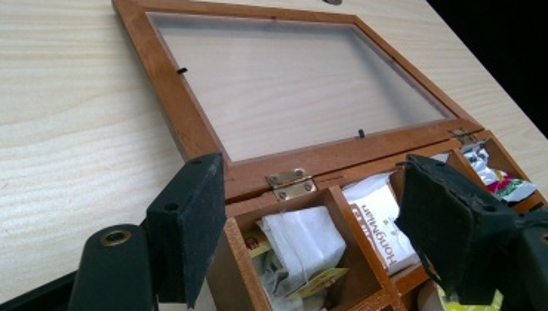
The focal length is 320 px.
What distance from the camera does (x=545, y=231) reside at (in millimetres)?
61

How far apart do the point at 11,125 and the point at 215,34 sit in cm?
15.9

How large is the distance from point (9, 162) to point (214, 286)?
0.121m

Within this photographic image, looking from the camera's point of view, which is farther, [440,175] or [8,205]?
[8,205]

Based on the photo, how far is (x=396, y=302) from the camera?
14.8cm

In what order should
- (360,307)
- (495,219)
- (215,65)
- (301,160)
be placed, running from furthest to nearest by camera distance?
(215,65) → (301,160) → (360,307) → (495,219)

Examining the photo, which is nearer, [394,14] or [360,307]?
[360,307]

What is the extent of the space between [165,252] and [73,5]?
0.246m

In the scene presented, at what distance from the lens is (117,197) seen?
0.581 feet

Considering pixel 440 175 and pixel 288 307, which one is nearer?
pixel 440 175

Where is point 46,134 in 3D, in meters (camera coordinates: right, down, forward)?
(-0.125, -0.012, 0.182)

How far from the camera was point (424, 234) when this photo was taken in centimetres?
8.6

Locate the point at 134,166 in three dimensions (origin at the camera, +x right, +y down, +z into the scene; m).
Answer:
(-0.081, 0.007, 0.190)

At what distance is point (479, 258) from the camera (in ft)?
0.223

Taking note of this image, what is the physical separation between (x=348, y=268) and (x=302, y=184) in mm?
49

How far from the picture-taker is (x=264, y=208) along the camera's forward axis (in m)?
0.152

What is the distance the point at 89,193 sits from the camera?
173 mm

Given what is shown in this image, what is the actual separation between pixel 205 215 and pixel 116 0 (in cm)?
22.3

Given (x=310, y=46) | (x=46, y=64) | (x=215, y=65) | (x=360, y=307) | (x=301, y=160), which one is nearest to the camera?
(x=360, y=307)

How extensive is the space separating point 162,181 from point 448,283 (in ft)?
0.524

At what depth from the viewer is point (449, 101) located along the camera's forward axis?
0.294 metres

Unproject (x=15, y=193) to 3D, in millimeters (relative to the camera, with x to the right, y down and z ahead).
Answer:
(-126, 18, 160)

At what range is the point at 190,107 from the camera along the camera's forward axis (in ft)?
0.602
